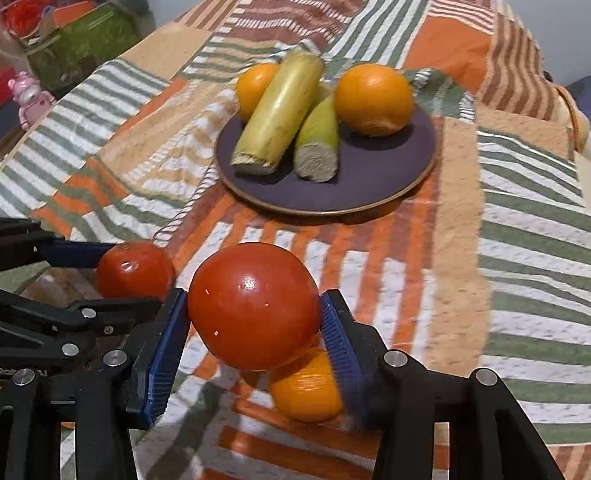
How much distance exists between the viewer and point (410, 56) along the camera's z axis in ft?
1.147

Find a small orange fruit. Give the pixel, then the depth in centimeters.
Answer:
(306,392), 12.3 centimeters

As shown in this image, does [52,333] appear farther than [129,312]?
No

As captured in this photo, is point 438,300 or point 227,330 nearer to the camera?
point 227,330

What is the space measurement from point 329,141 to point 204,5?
0.427 metres

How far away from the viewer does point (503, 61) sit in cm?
34.3

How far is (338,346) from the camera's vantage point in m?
0.095

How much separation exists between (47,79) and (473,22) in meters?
1.746

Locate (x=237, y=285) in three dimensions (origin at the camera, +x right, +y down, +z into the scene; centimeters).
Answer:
(-1.8, 1.5, 10.1)

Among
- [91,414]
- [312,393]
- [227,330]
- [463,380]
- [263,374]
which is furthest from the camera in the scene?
[263,374]

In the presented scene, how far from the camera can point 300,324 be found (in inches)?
4.16

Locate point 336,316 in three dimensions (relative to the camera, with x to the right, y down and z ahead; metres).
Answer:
(0.014, 0.025, 0.102)

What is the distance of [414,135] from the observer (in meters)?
0.255

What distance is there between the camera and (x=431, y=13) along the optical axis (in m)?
0.392

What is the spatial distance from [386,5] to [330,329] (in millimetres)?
533

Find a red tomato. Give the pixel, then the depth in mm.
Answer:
(255, 305), 100 mm

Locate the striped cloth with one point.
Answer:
(535, 240)

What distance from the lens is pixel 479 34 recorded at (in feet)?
1.155

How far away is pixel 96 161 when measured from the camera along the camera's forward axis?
0.265 metres

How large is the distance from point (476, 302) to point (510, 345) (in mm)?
33
